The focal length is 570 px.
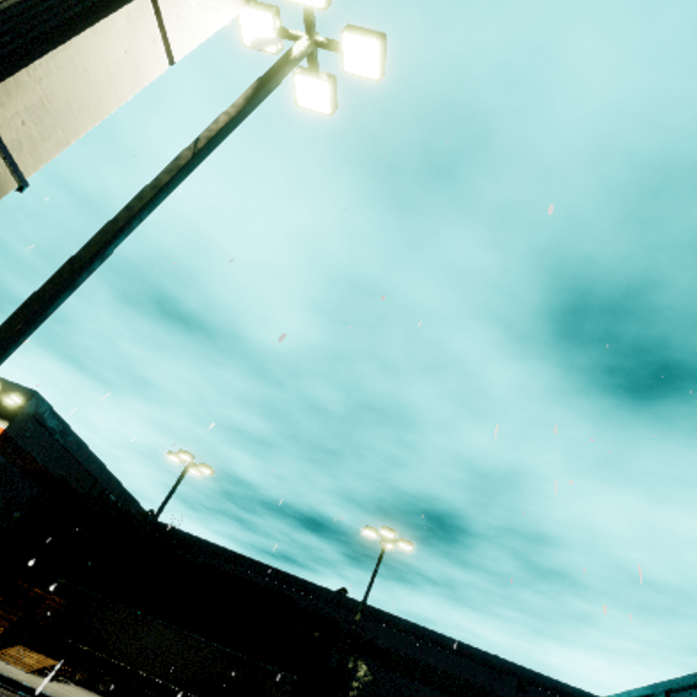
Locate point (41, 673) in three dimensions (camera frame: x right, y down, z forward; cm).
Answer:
(-1256, 1352, 2780)

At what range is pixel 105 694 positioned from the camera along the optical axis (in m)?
29.9

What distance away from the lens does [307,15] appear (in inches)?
331

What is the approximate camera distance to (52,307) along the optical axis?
5955 millimetres

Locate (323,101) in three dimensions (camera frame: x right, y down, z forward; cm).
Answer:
(-34, -425, 950)

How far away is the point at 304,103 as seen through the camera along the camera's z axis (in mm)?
9715

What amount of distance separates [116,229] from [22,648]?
27.9m

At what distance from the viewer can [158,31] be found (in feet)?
22.6

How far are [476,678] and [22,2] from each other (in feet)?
167

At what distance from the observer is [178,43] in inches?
285

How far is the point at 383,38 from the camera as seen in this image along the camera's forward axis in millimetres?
8225

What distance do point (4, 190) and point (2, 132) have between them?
22.0 inches

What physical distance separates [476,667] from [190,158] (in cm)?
4888

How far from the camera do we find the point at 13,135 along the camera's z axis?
5.78m

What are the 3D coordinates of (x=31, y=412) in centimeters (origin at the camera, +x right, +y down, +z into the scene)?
(-1735, 325, 3565)

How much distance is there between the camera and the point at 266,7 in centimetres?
865
